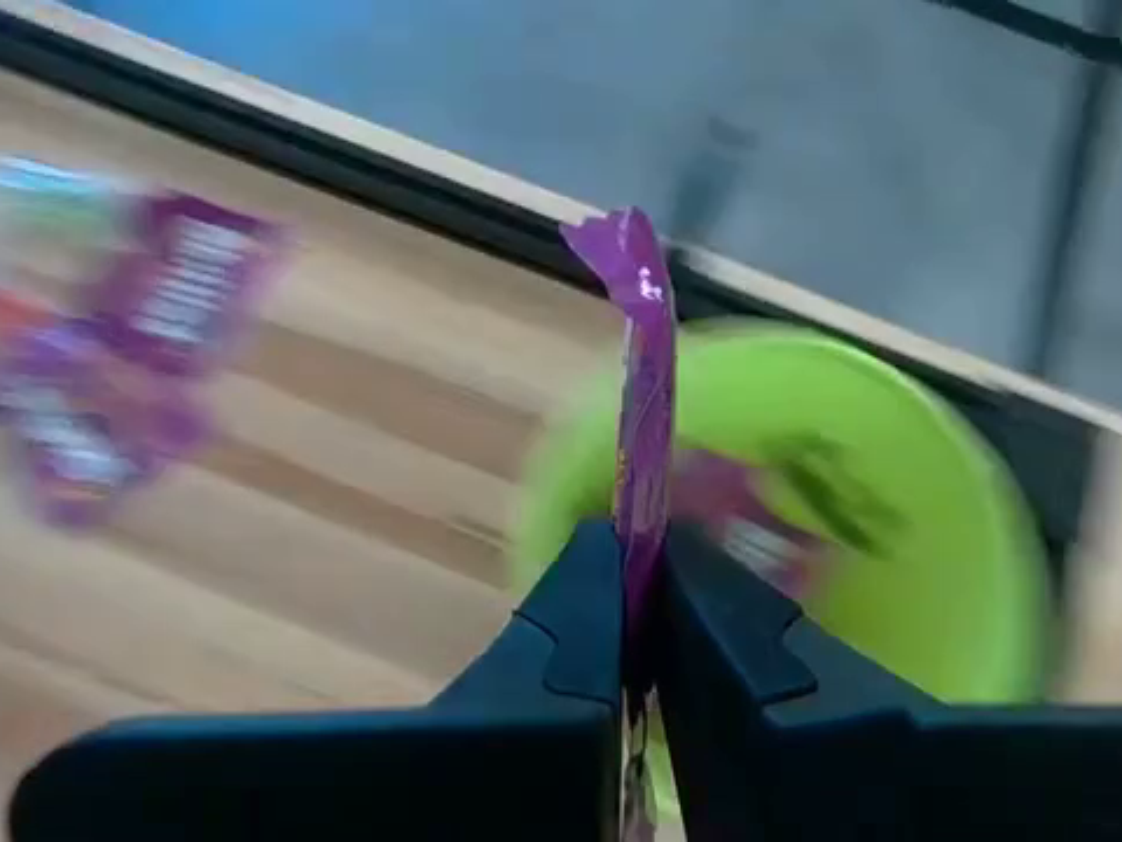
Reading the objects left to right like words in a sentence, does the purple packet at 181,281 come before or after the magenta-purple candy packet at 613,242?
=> before
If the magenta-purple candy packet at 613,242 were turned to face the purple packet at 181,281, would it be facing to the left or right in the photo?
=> left
